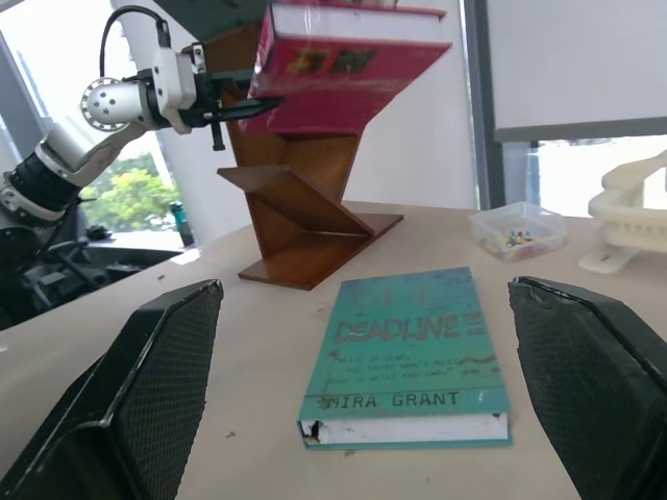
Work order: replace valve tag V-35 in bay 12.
Q1. The pink book located at (350,69) and the point at (67,201): which is further from the camera?
A1. the point at (67,201)

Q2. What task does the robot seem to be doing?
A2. A robot arm seems to be placing a book on a wooden stand or taking it off.

Q3. The point at (167,269) is how far from the camera? Roughly is fine.
A3. 77 cm

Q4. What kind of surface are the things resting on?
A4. They are resting on a light beige tabletop near some windows.

Q5. How much further away from here is the point at (47,193) than the point at (292,429)? Roughly is fine.
A5. 9 cm

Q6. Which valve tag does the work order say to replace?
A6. V-35

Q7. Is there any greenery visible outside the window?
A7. Yes, green foliage can be seen through the window on the left.

